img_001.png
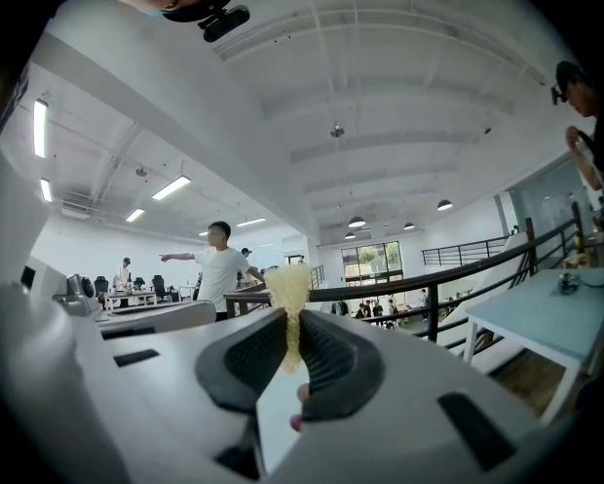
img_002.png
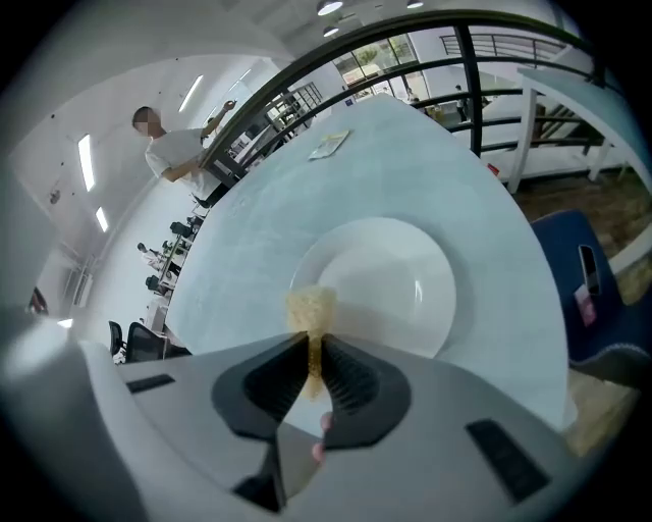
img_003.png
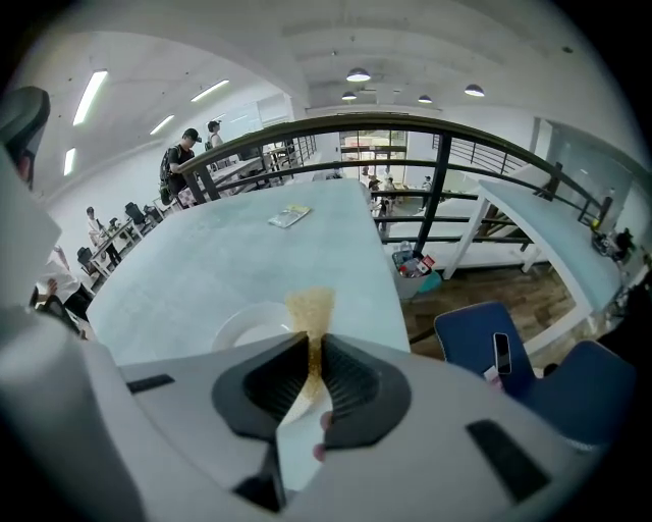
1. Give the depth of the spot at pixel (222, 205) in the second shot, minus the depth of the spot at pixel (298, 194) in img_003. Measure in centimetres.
16 centimetres
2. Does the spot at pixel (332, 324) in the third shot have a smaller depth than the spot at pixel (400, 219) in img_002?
no
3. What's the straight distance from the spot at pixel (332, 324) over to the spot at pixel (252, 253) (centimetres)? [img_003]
23 centimetres
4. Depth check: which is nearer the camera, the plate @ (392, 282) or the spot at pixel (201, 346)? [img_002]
the plate @ (392, 282)
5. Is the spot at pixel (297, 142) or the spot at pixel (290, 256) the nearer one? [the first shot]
the spot at pixel (297, 142)
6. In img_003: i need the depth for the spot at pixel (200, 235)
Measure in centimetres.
44 centimetres
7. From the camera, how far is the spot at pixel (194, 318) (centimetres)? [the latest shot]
22 centimetres
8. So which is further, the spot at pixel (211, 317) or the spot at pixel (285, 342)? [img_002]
the spot at pixel (211, 317)
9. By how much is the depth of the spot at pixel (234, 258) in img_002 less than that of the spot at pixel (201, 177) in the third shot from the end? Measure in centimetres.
255 centimetres
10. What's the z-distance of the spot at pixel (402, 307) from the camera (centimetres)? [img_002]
11 centimetres
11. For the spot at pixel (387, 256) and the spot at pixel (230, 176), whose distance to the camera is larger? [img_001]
the spot at pixel (387, 256)
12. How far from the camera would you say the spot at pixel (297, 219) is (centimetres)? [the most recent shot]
39 centimetres
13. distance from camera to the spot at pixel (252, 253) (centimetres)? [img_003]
32 centimetres
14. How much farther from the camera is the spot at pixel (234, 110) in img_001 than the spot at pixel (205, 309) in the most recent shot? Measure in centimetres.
97 centimetres
